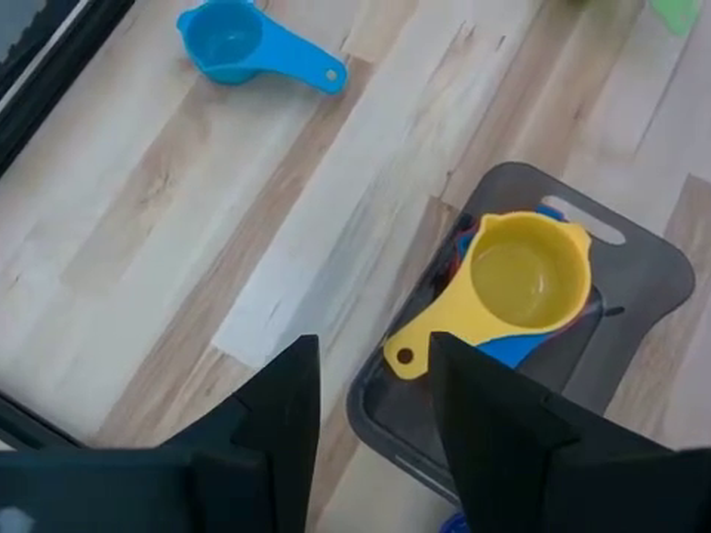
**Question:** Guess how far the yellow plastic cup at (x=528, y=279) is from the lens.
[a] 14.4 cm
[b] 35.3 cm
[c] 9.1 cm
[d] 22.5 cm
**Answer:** b

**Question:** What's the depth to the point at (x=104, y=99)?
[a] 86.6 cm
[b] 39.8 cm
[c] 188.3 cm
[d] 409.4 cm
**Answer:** b

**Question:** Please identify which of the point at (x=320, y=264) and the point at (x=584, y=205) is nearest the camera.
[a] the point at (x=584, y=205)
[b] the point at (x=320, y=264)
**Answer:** a

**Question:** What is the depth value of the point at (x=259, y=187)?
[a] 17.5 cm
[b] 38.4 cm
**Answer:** b

